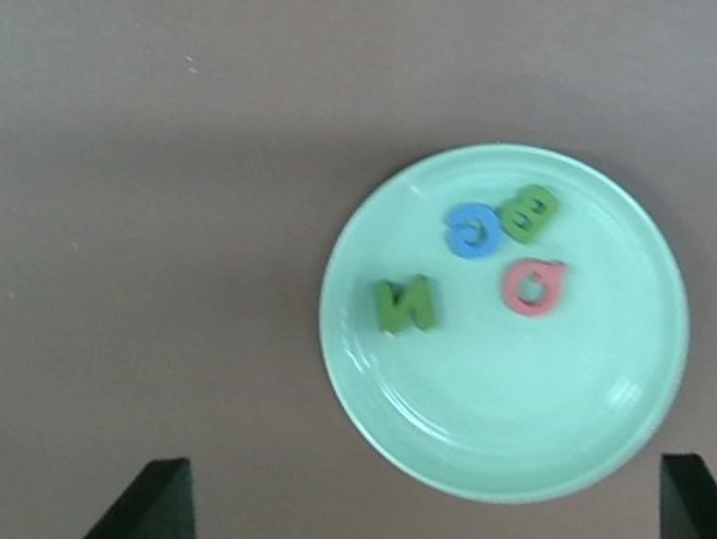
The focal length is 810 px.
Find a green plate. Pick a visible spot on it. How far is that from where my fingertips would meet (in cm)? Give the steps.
Where the fingertips would meet: at (426, 469), depth ≈ 16.4 cm
Green plate: at (523, 396), depth ≈ 45.7 cm
Forward = object depth − fingertip depth = 45.7 − 16.4 = 29.3 cm
Right of the fingertips ≈ 3.6 cm
Down from the fingertips ≈ 6.5 cm
Distance = √(forward² + right² + down²) = √(29.3² + 3.6² + 6.5²) = 30.2 cm
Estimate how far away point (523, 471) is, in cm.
45.0
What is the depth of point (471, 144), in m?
0.451
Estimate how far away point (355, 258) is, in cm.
44.3
